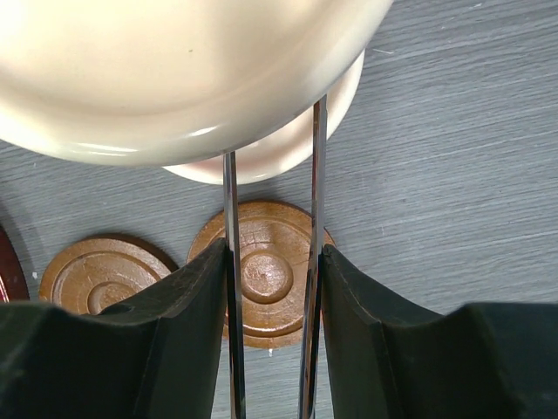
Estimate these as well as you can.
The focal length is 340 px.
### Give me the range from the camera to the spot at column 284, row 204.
about 22.5cm

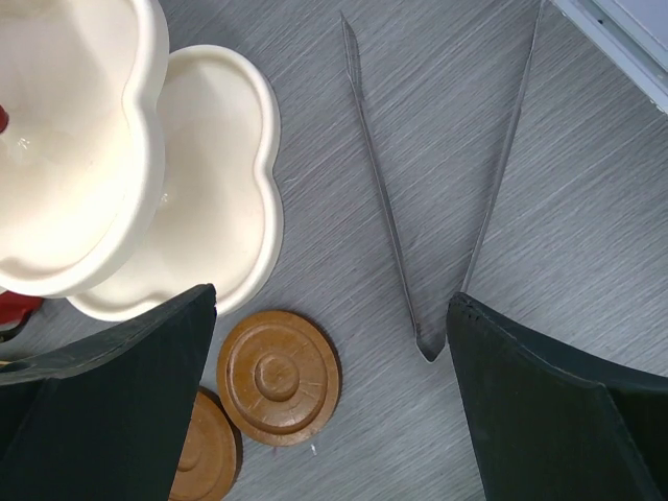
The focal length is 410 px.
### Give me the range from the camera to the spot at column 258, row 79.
about 35.1cm

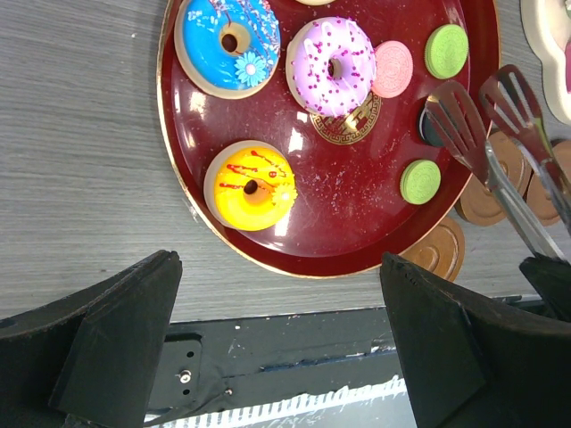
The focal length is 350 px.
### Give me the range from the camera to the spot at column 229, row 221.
about 25.6cm

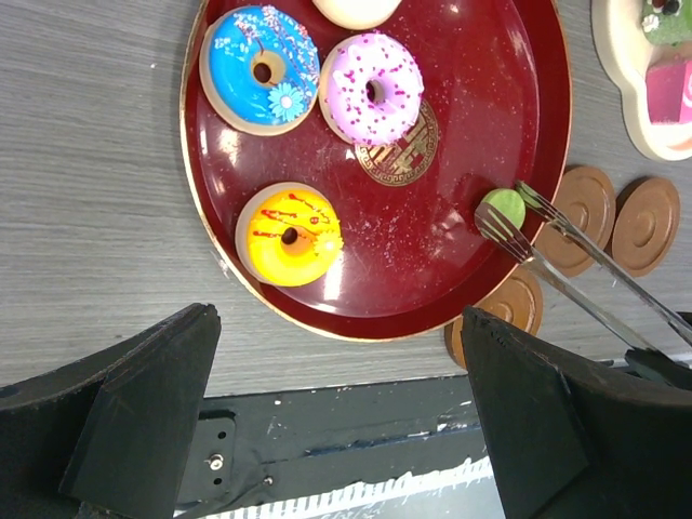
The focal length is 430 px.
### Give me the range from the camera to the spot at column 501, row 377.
about 11.4cm

